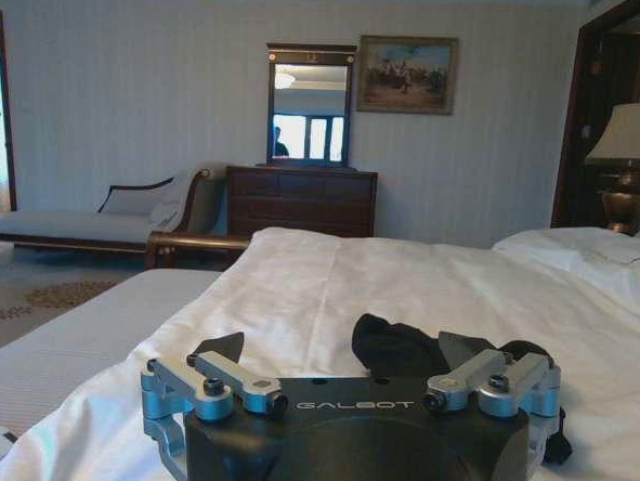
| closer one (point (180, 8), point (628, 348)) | point (628, 348) |
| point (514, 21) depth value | 3.46 metres |
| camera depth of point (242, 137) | 3.73 metres |
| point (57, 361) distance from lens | 0.97 metres |
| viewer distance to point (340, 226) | 3.32 metres |
